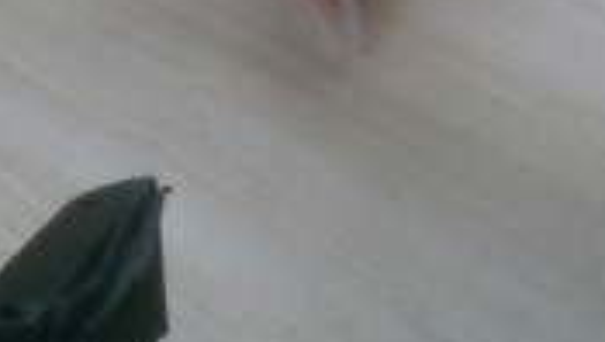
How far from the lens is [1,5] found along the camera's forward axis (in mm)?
188

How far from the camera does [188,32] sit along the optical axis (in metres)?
0.18

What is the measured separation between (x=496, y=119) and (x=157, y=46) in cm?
7.9

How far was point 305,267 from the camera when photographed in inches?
5.71

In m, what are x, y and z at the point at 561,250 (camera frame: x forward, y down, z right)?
(0.143, 0.015, 0.050)

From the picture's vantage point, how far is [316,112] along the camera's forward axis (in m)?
0.16

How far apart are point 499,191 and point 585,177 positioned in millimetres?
18

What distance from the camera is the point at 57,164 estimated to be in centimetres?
16.2

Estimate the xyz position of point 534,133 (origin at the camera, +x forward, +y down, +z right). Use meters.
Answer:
(0.157, -0.008, 0.049)

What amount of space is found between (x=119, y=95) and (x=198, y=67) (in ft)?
0.06

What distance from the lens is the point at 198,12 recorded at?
0.18 meters

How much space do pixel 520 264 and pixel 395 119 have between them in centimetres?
4.1

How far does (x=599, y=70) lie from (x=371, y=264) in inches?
2.74

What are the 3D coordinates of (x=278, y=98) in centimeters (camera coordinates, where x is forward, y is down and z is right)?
(16.7, -1.6, -0.5)

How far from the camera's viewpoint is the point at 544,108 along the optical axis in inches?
6.32

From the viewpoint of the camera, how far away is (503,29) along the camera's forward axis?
0.17 metres

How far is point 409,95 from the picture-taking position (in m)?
0.17

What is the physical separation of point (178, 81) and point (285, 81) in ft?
0.08
